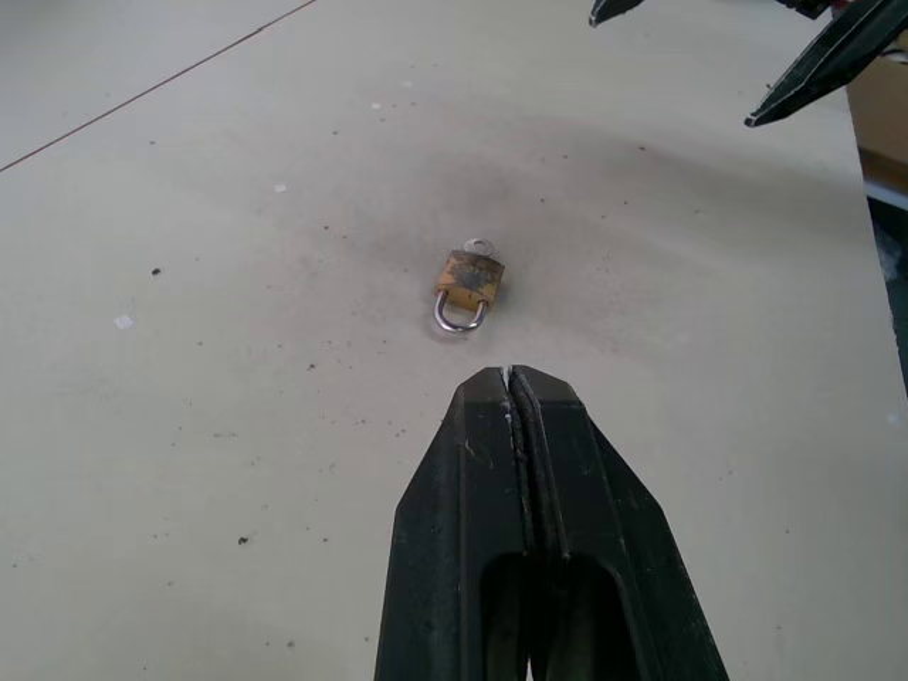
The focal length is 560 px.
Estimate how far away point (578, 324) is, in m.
0.225
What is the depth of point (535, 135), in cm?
31.7
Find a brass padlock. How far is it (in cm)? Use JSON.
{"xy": [471, 275], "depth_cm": 22.3}
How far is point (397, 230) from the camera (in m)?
0.245
